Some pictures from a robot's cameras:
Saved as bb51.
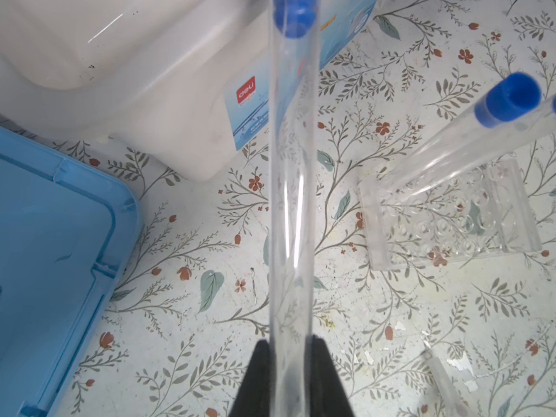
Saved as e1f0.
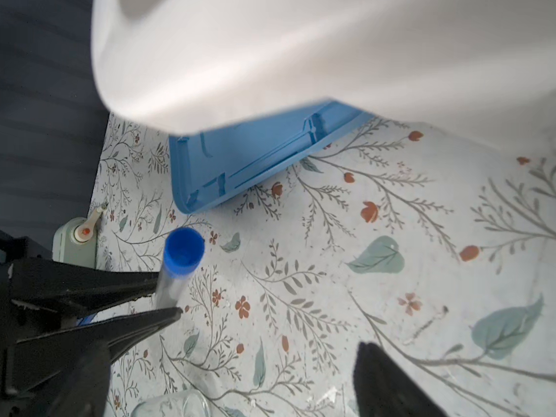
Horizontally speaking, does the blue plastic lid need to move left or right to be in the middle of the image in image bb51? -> Left
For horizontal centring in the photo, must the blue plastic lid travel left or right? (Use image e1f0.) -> Right
